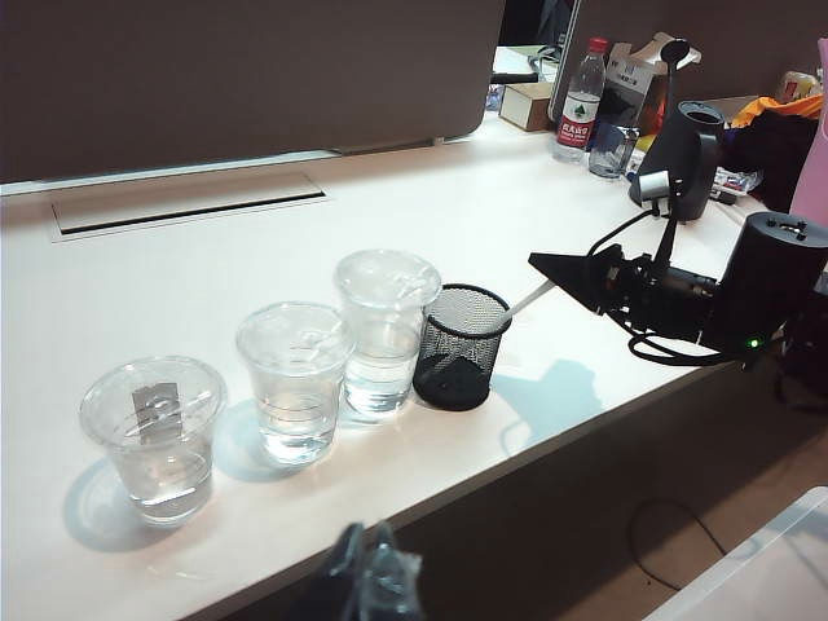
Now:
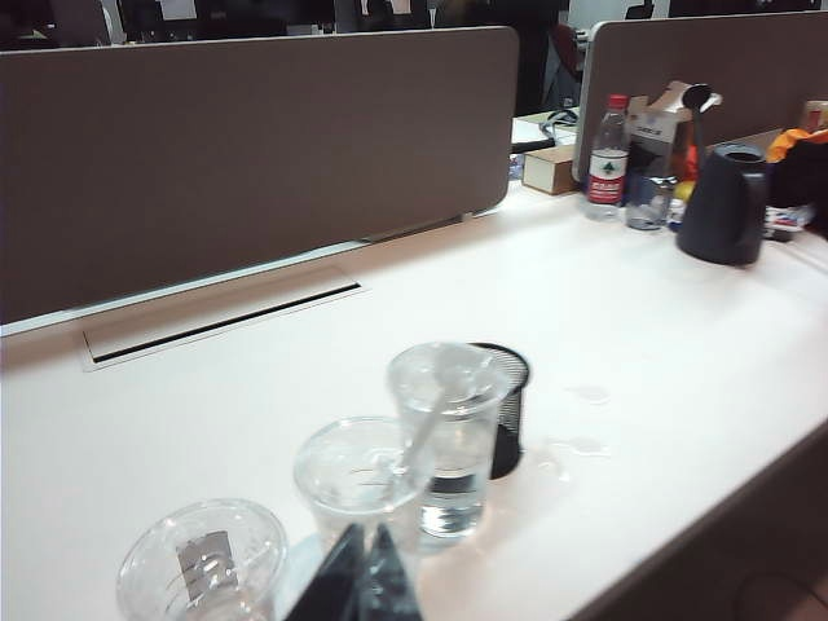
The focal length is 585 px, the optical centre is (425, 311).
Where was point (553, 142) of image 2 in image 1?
[536, 78]
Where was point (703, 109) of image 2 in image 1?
[680, 65]
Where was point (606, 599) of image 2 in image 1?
[495, 477]
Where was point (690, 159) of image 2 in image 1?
[660, 113]
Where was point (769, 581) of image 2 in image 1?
[666, 508]
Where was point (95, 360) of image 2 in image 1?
[62, 232]
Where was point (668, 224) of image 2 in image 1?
[626, 174]
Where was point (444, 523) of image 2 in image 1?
[370, 404]
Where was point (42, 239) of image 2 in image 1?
[16, 108]
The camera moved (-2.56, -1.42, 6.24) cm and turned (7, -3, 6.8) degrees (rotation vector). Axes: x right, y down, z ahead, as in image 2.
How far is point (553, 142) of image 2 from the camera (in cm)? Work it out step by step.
In image 1: (536, 78)
Lens distortion: small
Without the rotation = (536, 78) rotated by (-7, 3, -6.8) degrees = (539, 143)
Disparity in x = 539 − 553 = -14 px
Pixels from centre = 539 − 425 = 114 px
Depth = (focal length × move right − pixels from centre × move ahead) / disparity = (585 × (-2.56) − 114 × 6.24) / (-14) = (-1497.6 − 711.36) / (-14) = -2208.96 / (-14) = 157.8 cm
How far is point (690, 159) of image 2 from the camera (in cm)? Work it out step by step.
In image 1: (660, 113)
Lens distortion: small
Without the rotation = (660, 113) rotated by (-7, 3, -6.8) degrees = (666, 159)
Disparity in x = 666 − 690 = -24 px
Pixels from centre = 666 − 425 = 241 px
Depth = (focal length × move right − pixels from centre × move ahead) / disparity = (585 × (-2.56) − 241 × 6.24) / (-24) = (-1497.6 − 1503.84) / (-24) = -3001.44 / (-24) = 125.1 cm
